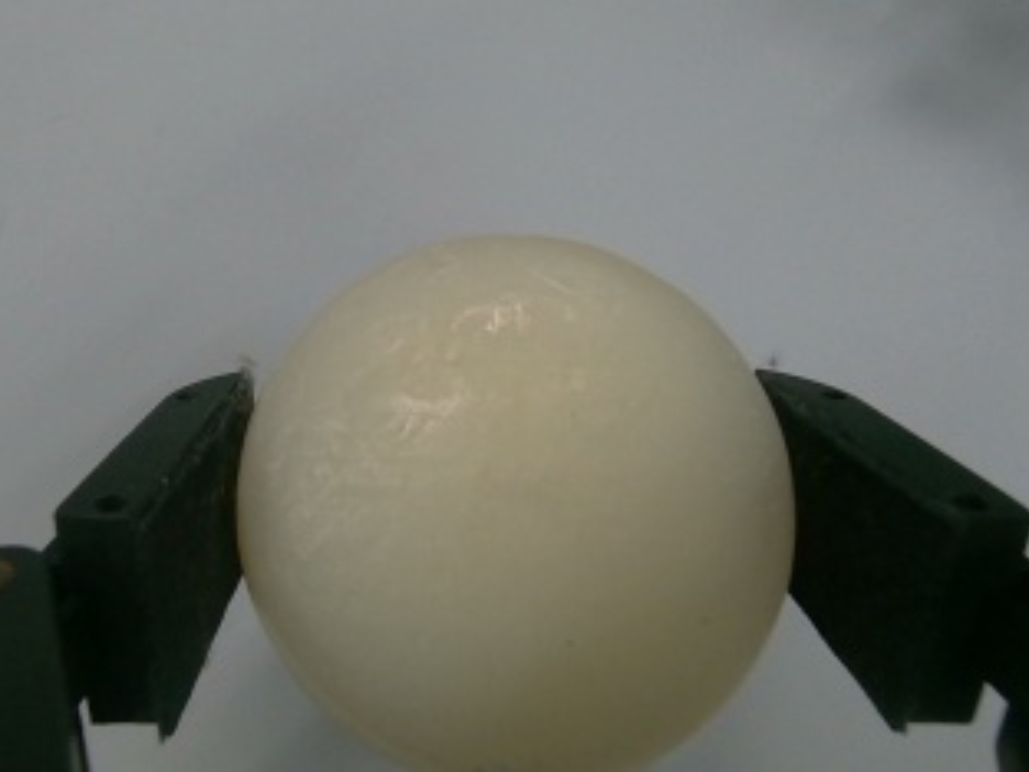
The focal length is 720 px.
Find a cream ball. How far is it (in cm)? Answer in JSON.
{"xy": [516, 509], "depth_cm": 7.1}
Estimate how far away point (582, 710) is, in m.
0.071
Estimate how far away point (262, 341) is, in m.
0.169
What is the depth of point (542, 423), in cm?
7.2
